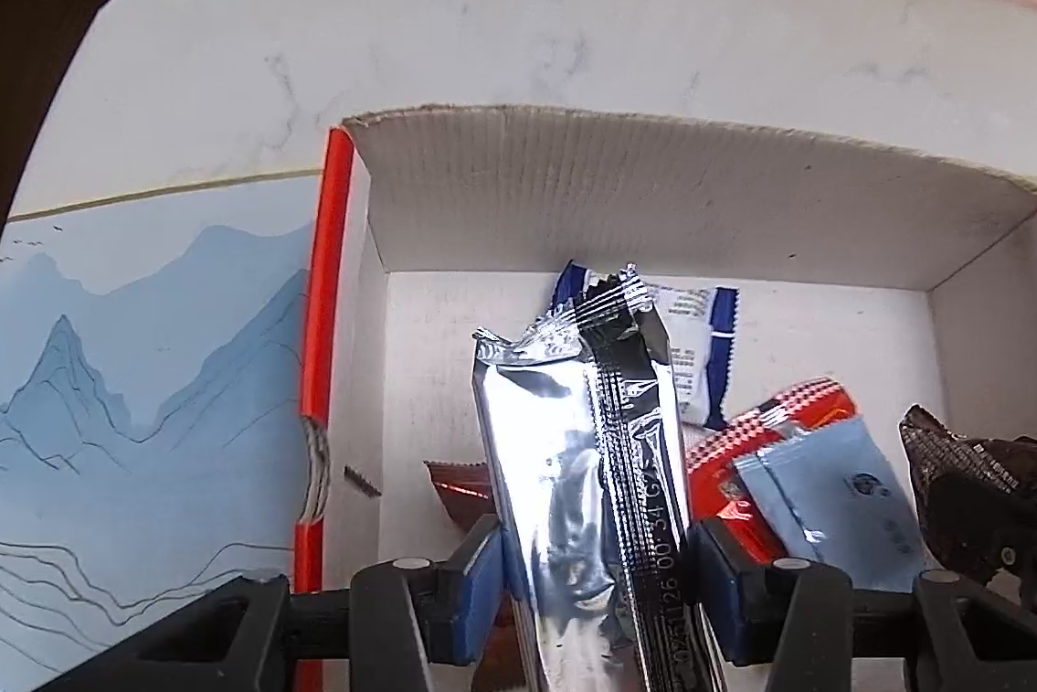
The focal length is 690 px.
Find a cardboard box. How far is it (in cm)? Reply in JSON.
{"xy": [910, 276], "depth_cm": 31.7}
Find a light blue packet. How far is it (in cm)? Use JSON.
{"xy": [829, 495], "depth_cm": 24.9}
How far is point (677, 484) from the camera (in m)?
0.147
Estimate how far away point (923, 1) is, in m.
0.414
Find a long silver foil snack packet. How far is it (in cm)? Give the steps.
Location: (575, 404)
Opposite edges: (502, 520), (686, 490)
Apparent size = √((686 − 502)² + (520 − 490)²) = 186 px
True size ≈ 4.0 cm
Depth = focal length × true size / apparent size = 690 × 4.0 / 186 = 14.8 cm
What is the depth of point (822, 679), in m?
0.068
